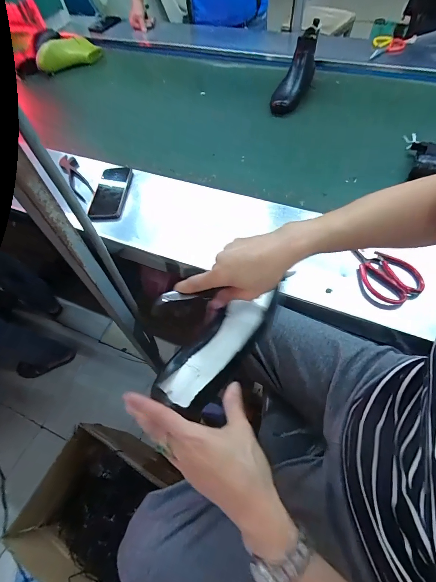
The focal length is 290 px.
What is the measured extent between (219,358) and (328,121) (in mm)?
1009

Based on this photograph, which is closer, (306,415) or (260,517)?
(260,517)

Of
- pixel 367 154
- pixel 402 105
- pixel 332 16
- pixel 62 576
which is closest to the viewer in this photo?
pixel 62 576

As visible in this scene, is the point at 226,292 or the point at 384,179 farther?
the point at 384,179

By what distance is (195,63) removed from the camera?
1188 millimetres

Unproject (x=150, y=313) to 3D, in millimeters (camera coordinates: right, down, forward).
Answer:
(-243, 81, 1037)

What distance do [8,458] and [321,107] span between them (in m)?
1.739

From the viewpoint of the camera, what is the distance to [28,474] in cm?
112.4

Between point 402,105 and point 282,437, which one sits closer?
point 282,437

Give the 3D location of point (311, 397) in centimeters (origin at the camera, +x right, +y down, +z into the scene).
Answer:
(15.7, 17.9, 48.5)

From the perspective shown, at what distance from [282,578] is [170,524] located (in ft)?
0.835

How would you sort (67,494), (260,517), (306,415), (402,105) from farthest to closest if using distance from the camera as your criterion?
(402,105)
(67,494)
(306,415)
(260,517)

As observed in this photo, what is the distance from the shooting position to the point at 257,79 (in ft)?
3.756

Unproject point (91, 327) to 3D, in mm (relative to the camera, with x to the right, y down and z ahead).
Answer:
(-620, 178, 1412)

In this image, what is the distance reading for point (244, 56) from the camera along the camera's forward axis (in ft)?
3.665

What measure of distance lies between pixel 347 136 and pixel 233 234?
2.274 ft

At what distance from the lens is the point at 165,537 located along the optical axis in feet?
1.282

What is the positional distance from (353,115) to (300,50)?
267 mm

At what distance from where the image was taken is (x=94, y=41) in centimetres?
136.7

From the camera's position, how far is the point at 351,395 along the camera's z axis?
17.31 inches

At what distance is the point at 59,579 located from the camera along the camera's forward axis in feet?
2.262

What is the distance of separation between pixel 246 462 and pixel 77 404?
1117 millimetres

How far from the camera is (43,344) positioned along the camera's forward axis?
3.995 ft
